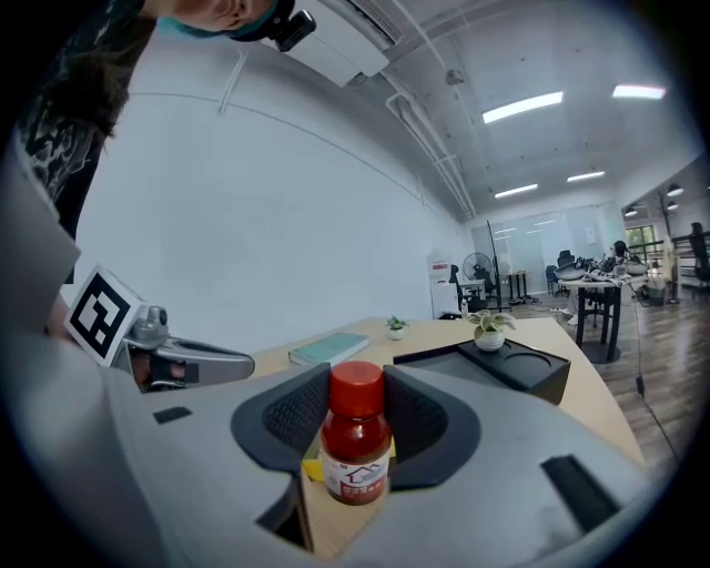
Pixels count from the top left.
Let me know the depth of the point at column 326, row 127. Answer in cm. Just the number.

117.4

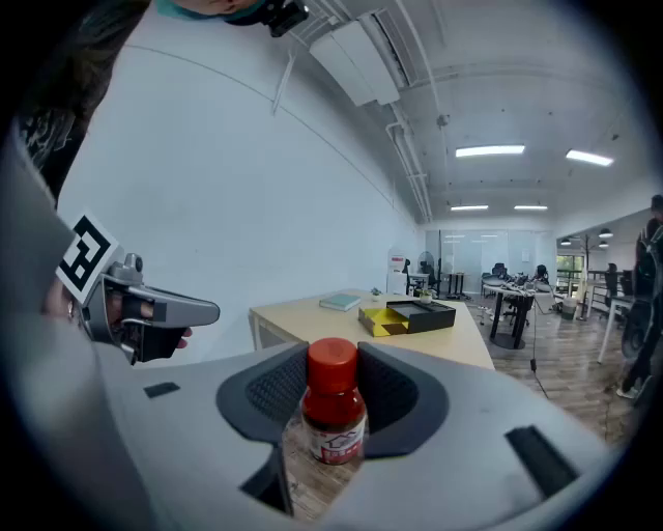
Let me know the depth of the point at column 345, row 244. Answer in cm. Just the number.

158.1

